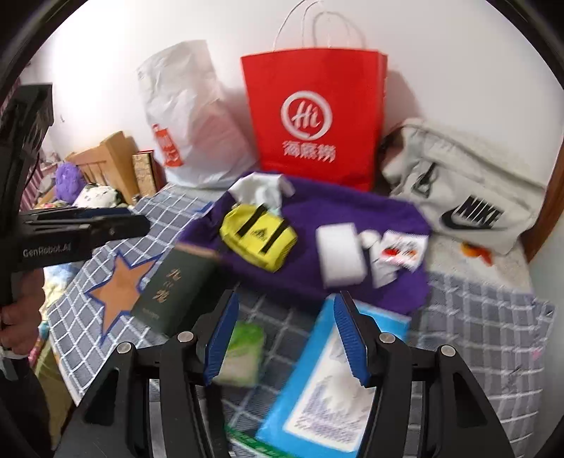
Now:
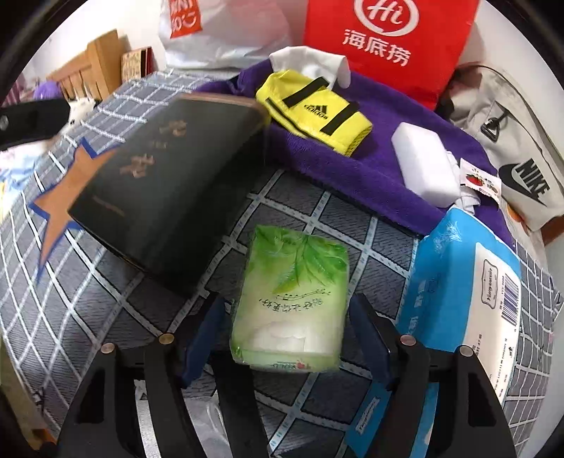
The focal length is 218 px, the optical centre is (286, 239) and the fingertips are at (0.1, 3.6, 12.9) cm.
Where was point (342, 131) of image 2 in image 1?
[274, 248]
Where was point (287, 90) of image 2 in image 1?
[239, 222]
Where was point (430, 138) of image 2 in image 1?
[343, 232]
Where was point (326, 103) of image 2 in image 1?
[266, 225]
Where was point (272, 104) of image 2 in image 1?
[230, 238]
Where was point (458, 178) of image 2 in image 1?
[375, 255]
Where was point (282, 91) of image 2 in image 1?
[236, 224]
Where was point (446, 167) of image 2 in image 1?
[353, 256]
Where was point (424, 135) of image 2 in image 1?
[337, 231]
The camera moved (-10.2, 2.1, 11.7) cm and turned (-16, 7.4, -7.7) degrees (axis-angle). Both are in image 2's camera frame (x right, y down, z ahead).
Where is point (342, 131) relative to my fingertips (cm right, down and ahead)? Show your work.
In image 1: (274, 248)
Lens distortion: too large to triangulate
Estimated depth ~ 16.8 cm
Right of the camera ~ 4.9 cm
Down from the camera ~ -9.4 cm
Offset = (right, down, depth) - fingertips = (4.9, -9.4, 16.8) - (0.1, 3.6, 12.9) = (4.8, -13.0, 3.9) cm
Between the fingers? no
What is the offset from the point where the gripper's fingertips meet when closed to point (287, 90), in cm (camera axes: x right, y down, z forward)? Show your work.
In image 1: (239, 222)
Lens distortion: large, but it has little effect on this depth
Without the rotation = (239, 222) rotated by (16, -7.4, 7.7) degrees = (211, 147)
Disparity in x = 211 - 287 = -76 px
Pixels from centre = 211 - 286 = -75 px
Depth = (focal length * move right - pixels from centre * move ahead) / disparity = (218 * (-10.2) - (-75) * 11.7) / (-76) = (-2223.6 - (-877.5)) / (-76) = -1346.1 / (-76) = 17.7 cm
Right of the camera ~ 0.1 cm
Down from the camera ~ -14.7 cm
Offset = (right, down, depth) - fingertips = (0.1, -14.7, 17.7) - (0.1, 3.6, 12.9) = (0.0, -18.3, 4.8) cm
Between the fingers? no
